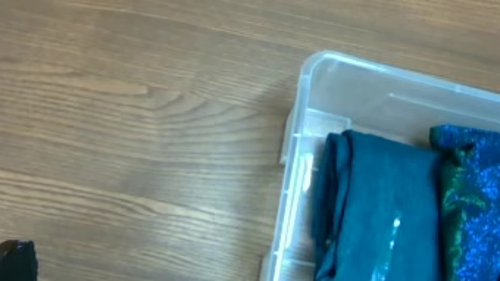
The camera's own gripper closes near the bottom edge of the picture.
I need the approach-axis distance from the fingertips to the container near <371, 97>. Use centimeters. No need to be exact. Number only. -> 38
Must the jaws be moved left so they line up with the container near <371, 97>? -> Nope
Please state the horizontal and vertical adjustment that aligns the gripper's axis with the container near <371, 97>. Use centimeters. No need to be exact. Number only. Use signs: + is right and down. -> [11, 15]
